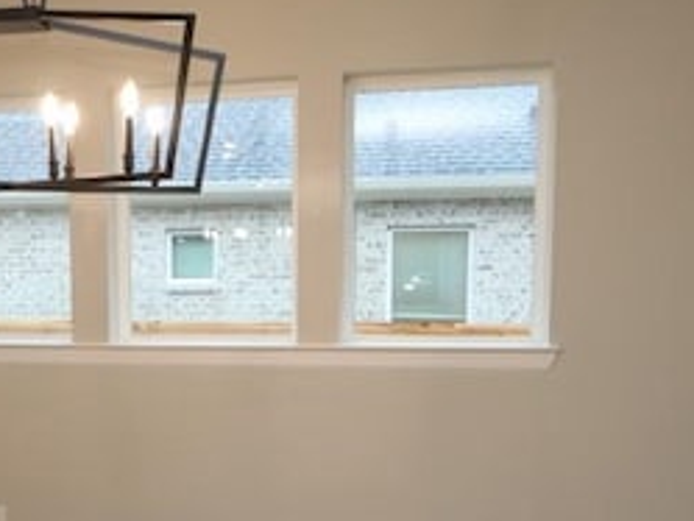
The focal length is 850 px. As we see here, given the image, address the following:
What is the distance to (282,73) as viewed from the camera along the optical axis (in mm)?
3700

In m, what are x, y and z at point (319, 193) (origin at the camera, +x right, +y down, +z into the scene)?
(-0.13, -0.27, 3.68)

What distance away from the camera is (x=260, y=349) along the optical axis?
3.64 metres

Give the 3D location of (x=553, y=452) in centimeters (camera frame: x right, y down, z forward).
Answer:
(83, 80, 355)

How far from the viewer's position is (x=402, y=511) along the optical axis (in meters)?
3.58

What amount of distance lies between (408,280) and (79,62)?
173 centimetres

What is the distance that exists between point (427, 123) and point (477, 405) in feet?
3.92

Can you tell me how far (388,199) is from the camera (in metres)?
3.75

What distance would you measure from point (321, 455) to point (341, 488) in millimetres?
167

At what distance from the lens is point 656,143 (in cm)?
357

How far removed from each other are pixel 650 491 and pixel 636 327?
0.67 metres

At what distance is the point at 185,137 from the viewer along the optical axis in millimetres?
3810

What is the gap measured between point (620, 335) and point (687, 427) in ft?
1.48

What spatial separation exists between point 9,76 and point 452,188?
6.64 ft

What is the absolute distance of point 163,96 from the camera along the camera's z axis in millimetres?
3827

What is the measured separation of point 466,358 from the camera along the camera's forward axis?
3.58 meters

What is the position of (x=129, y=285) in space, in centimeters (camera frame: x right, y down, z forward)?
(-100, 12, 382)

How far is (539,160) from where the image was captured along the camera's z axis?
3.70 meters
